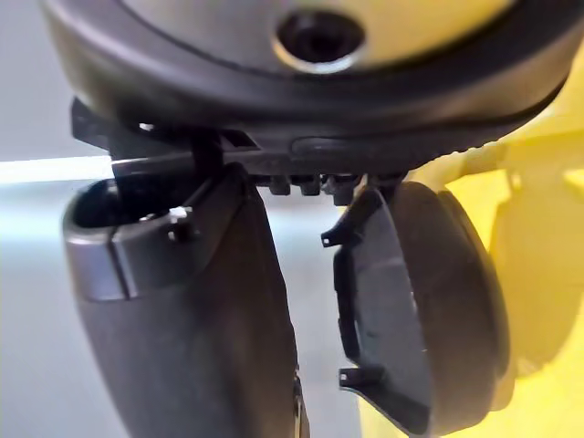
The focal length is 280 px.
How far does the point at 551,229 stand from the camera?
0.141 m

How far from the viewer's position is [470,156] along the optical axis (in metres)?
0.185

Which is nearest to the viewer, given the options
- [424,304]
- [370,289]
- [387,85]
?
[387,85]

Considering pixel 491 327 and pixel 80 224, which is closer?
pixel 80 224

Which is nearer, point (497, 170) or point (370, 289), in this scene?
point (497, 170)

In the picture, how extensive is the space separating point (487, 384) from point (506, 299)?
0.058 m

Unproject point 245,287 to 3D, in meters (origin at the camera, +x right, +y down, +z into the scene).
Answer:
(-0.013, 0.016, 0.066)

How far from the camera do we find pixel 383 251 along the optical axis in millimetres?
244

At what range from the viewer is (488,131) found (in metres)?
0.064

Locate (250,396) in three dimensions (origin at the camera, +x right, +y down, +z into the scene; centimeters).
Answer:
(-1.1, 4.0, 6.4)

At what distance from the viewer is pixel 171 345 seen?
0.173 feet

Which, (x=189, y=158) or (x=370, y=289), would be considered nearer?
(x=189, y=158)

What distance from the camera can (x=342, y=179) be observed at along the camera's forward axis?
0.392 ft

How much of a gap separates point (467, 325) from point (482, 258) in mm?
36

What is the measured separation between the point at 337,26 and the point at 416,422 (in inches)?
7.90

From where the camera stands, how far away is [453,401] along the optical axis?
13.2 cm

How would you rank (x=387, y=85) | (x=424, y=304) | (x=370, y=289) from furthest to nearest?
(x=370, y=289) → (x=424, y=304) → (x=387, y=85)

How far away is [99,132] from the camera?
66mm

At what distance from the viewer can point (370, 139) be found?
0.064 metres

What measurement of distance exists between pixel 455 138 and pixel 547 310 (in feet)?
0.480

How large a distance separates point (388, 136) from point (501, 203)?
0.481 feet

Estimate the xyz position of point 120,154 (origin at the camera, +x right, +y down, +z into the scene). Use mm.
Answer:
(-41, -16, 64)
